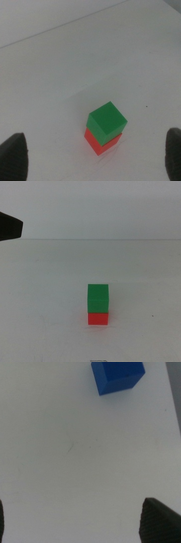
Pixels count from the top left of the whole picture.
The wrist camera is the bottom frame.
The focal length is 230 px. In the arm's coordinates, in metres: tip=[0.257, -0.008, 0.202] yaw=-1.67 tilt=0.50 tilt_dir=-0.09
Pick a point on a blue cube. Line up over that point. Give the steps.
Blue cube: at (117, 374)
Going straight down, the gripper lands at: (66, 495)
Error right in the image ≈ 0.061 m
Error up in the image ≈ 0.150 m
Image right, in the arm's axes = (cos(yaw), sin(yaw)) = (cos(-1.67), sin(-1.67)) = (-0.099, -0.995)
Image up, in the arm's axes = (-sin(yaw), cos(yaw)) = (0.995, -0.099)
Move = error right * image right + error up * image up = 0.061 * (-0.099, -0.995) + 0.150 * (0.995, -0.099) = (0.143, -0.076) m
Goal = tip + move = (0.257, -0.008) + (0.143, -0.076) = (0.400, -0.084) m
Length of the move = sqrt(0.143^2 + (-0.076)^2) = 0.162 m
Lined up to begin with (within 0.02 m)? 0.162 >= 0.02, so no
